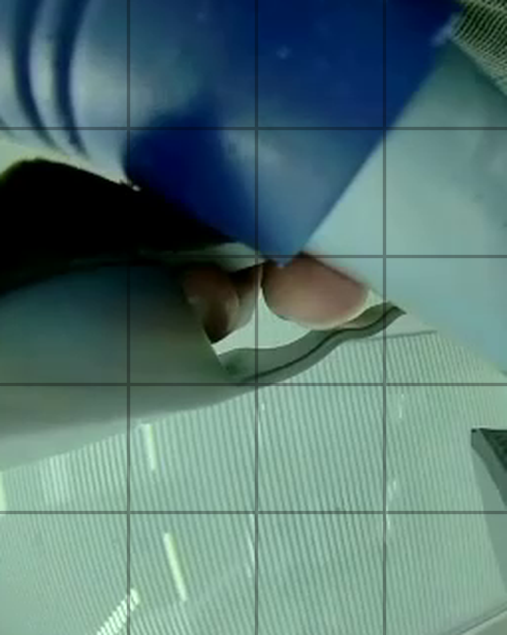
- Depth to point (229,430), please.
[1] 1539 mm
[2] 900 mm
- 2
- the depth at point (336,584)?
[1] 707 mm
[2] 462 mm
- 1
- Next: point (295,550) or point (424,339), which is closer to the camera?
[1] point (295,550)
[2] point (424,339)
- 1
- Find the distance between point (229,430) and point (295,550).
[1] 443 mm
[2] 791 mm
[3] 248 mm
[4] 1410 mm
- 1
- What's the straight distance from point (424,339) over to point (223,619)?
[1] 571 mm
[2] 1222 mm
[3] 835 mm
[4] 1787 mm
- 2
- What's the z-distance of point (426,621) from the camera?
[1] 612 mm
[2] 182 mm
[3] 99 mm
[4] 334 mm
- 1
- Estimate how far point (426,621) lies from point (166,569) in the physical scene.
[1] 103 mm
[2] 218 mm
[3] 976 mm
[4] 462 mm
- 3
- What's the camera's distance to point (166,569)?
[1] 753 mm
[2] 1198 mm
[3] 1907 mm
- 1
